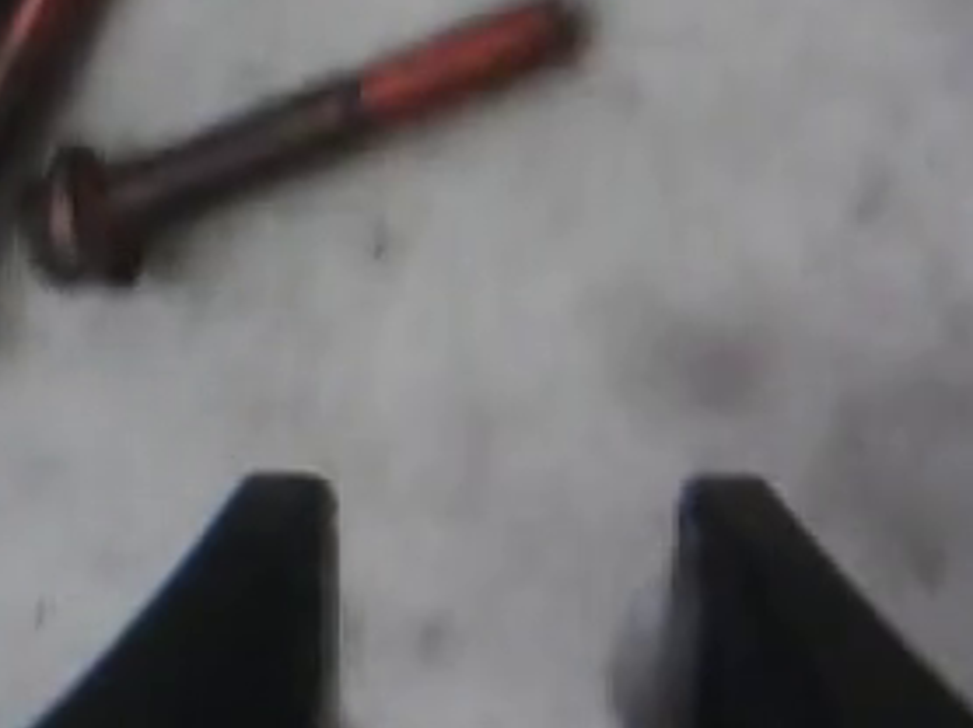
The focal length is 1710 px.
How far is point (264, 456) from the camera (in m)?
0.218
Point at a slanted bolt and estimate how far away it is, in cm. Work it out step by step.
Pixel: (302, 138)
Opposite edges: (24, 239), (569, 57)
Span in the image = sqrt((569 - 24)^2 + (239 - 57)^2) = 575 px
Real span ≈ 7.1 cm
Distance from the camera = focal length * real span / span in the image = 1710 * 7.1 / 575 = 21.1 cm
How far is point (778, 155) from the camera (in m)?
0.205
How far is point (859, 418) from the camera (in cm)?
20.2
